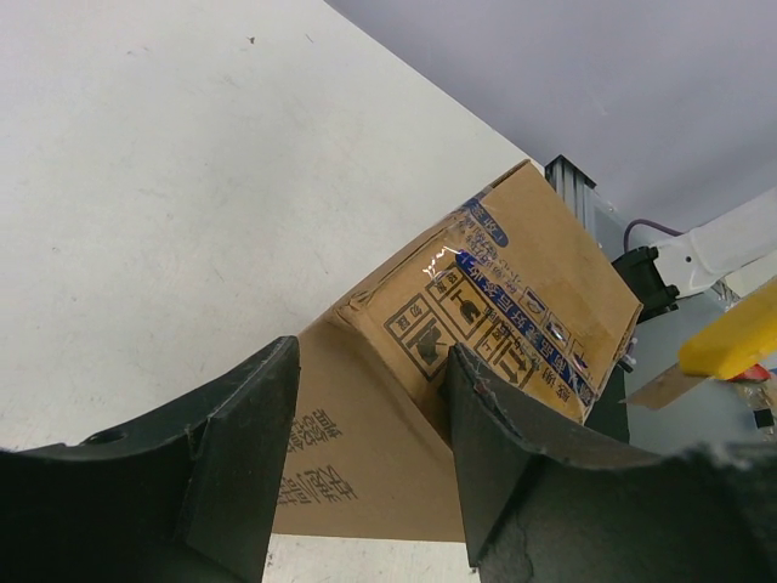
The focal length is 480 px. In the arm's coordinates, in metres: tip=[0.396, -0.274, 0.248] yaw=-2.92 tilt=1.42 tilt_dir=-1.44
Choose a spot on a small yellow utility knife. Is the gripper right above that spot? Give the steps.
Small yellow utility knife: pixel (741, 339)
Where the gripper would land: (355, 361)
Offset right in the picture ≈ 0.083 m
Offset up in the picture ≈ -0.001 m
Picture right, in the arm's axes = (cos(yaw), sin(yaw)) = (cos(-2.92), sin(-2.92)) = (-0.976, -0.220)
Picture up, in the arm's axes = (-sin(yaw), cos(yaw)) = (0.220, -0.976)
Move = offset right * picture right + offset up * picture up = 0.083 * (-0.976, -0.220) + (-0.001) * (0.220, -0.976) = (-0.081, -0.017) m
New position = tip + move = (0.396, -0.274) + (-0.081, -0.017) = (0.315, -0.291) m
Distance to move = sqrt((-0.081)^2 + (-0.017)^2) = 0.083 m
Lined up (within 0.02 m)? 0.083 >= 0.02, so no
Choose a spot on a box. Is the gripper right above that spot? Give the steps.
Box: pixel (508, 279)
Where the gripper would land: (355, 361)
Offset right in the picture ≈ 0.060 m
Offset up in the picture ≈ 0.044 m
Picture right, in the arm's axes = (cos(yaw), sin(yaw)) = (cos(-2.92), sin(-2.92)) = (-0.976, -0.220)
Picture up, in the arm's axes = (-sin(yaw), cos(yaw)) = (0.220, -0.976)
Move = offset right * picture right + offset up * picture up = 0.060 * (-0.976, -0.220) + 0.044 * (0.220, -0.976) = (-0.049, -0.056) m
New position = tip + move = (0.396, -0.274) + (-0.049, -0.056) = (0.347, -0.330) m
Distance to move = sqrt((-0.049)^2 + (-0.056)^2) = 0.074 m
Lined up (within 0.02 m)? 0.074 >= 0.02, so no
